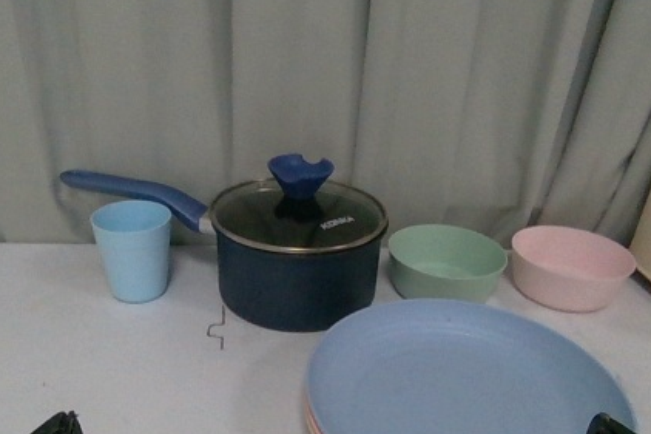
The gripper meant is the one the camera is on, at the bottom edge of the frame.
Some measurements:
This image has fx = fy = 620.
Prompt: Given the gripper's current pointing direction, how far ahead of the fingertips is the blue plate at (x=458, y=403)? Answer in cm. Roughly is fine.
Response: 29 cm.

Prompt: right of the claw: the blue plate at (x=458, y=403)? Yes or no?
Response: Yes.

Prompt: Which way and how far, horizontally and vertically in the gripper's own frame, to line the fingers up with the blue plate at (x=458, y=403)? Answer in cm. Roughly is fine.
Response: Right: 14 cm and down: 24 cm.

